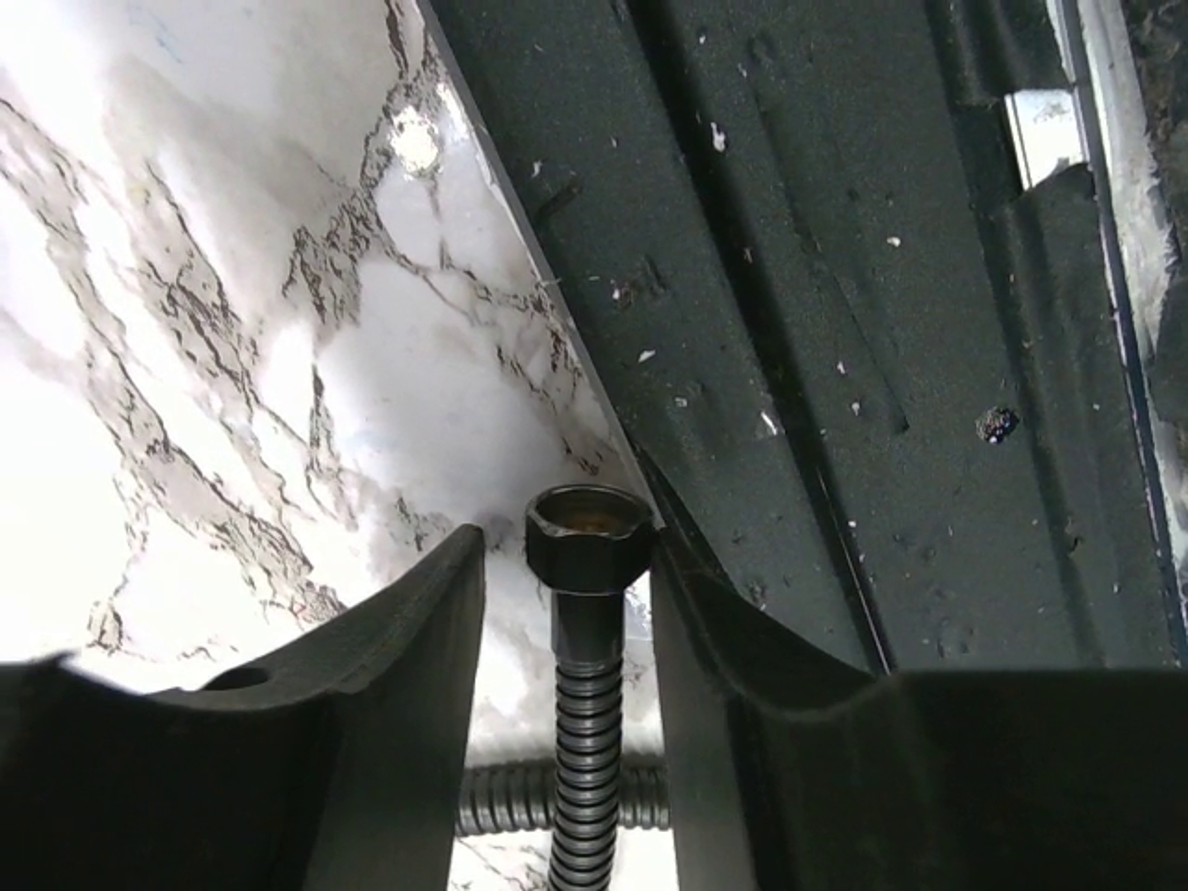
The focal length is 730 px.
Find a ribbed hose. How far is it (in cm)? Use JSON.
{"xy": [583, 825], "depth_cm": 14.6}
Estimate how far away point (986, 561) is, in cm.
15.4
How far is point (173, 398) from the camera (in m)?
0.142
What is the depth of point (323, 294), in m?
0.134
